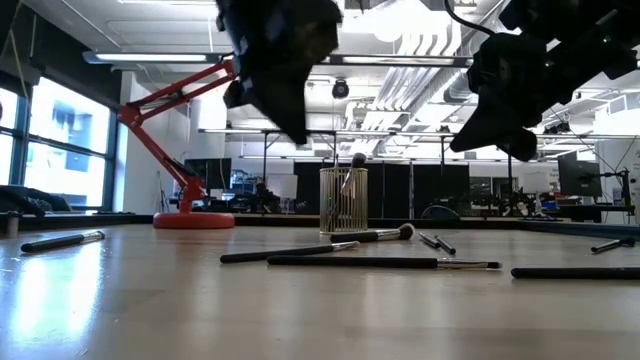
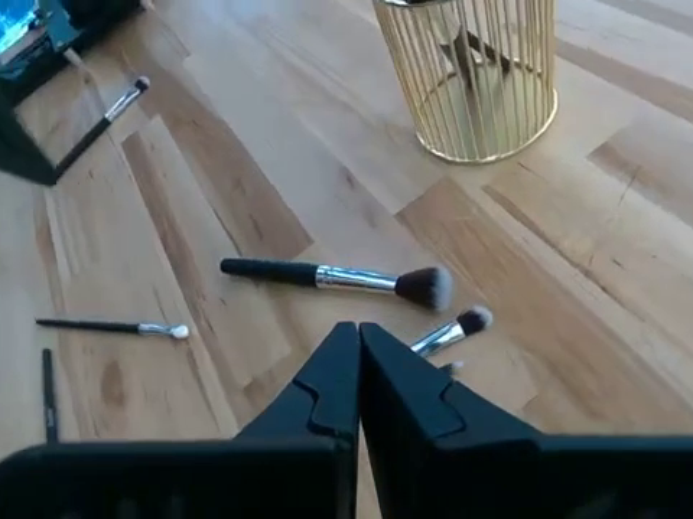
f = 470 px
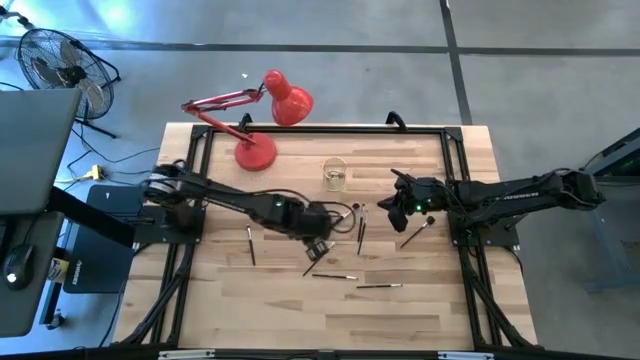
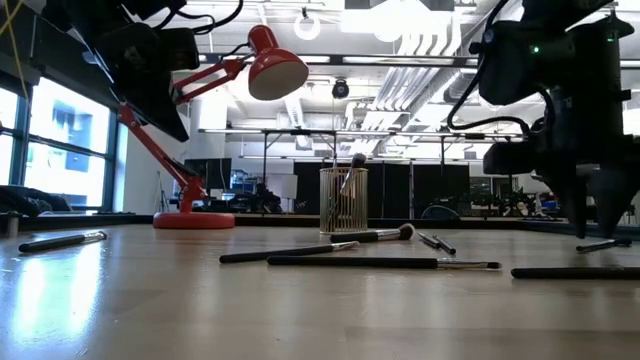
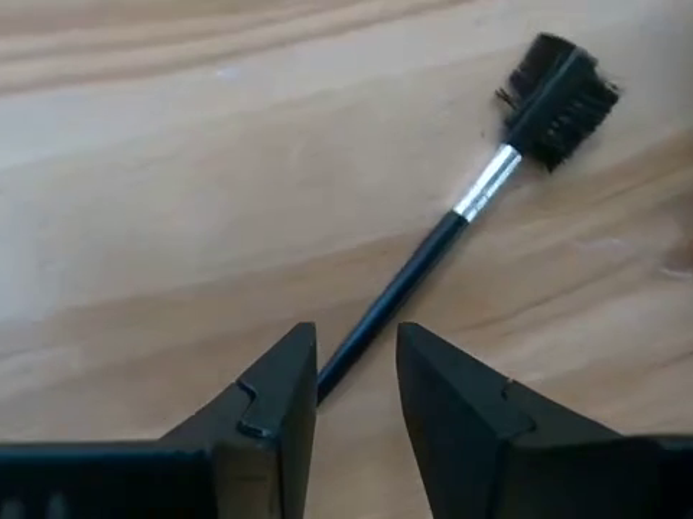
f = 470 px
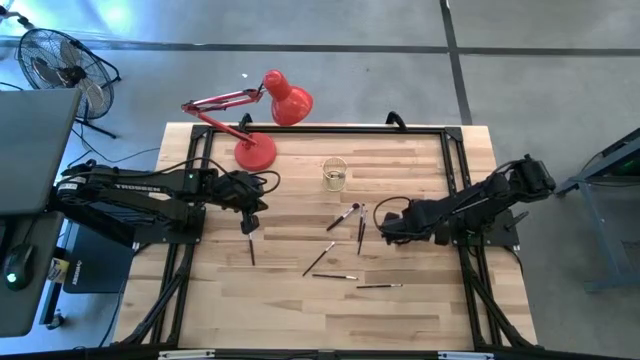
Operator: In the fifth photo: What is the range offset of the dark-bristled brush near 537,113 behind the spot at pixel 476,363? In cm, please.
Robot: 3.7
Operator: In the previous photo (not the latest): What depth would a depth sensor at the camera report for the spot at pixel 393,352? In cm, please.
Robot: 12.7
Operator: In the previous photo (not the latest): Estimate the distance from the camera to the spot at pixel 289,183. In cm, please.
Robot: 11.6
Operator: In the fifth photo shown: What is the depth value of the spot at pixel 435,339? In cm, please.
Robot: 9.7
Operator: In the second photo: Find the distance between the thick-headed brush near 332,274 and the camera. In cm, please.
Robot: 24.9
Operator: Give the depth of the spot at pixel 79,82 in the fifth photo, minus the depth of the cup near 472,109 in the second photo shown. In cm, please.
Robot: -12.9
